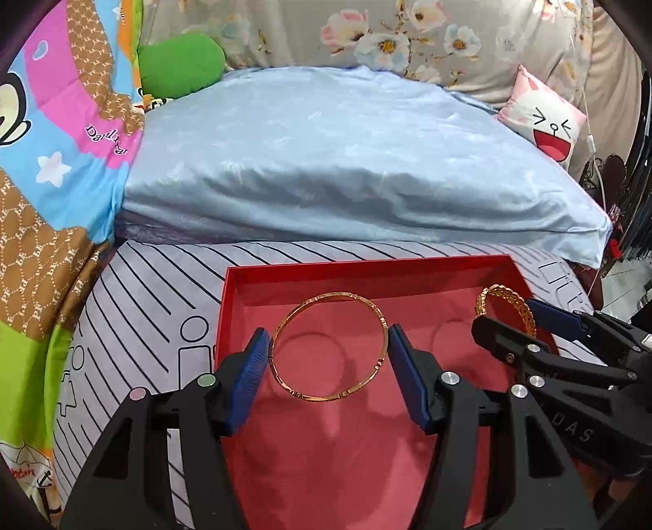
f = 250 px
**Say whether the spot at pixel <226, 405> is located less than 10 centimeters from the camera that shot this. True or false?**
true

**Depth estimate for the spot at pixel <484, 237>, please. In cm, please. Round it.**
It's roughly 35 centimeters from the lens.

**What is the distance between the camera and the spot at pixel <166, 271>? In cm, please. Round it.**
21 centimeters or so.

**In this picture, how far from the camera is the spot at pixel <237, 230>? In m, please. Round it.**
I'd estimate 0.31 meters.

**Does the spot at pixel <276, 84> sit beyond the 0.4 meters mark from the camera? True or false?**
true

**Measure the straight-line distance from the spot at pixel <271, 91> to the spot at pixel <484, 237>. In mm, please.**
Roughly 597 millimeters in a straight line.

